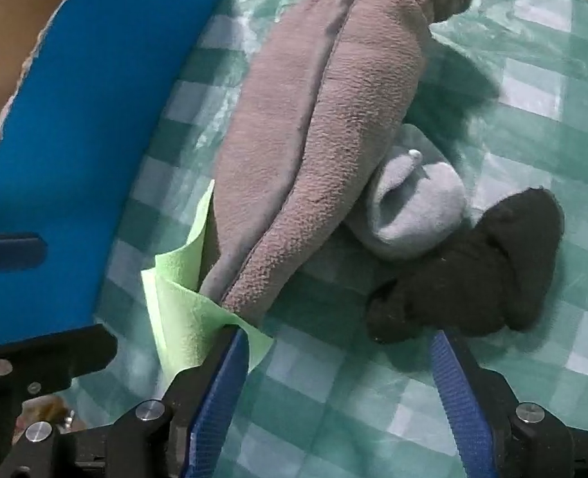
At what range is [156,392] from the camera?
230mm

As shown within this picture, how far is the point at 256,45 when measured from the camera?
241mm

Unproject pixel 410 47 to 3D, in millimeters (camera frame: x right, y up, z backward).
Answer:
(43, 73, -134)

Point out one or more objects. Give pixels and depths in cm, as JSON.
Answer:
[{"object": "light grey sock", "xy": [413, 206], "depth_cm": 14.8}, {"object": "balled black sock", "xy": [478, 270], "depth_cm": 13.9}]

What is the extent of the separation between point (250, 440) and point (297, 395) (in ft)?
0.136

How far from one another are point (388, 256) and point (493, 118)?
0.091 meters

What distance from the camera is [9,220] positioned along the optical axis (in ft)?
0.590

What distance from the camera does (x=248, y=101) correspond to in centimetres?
16.1

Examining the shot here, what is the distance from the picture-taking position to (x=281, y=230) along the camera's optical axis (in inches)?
5.65

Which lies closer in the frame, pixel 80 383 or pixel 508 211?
pixel 508 211

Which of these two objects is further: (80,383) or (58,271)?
(80,383)

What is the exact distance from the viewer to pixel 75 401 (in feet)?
0.850

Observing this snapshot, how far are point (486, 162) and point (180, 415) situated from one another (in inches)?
6.73

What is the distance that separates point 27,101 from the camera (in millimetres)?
167

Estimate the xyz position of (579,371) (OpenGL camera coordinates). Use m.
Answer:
(0.130, -0.063, -0.142)

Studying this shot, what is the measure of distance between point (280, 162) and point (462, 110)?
0.345ft

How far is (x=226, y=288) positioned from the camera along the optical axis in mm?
145

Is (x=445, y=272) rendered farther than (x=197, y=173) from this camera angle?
No
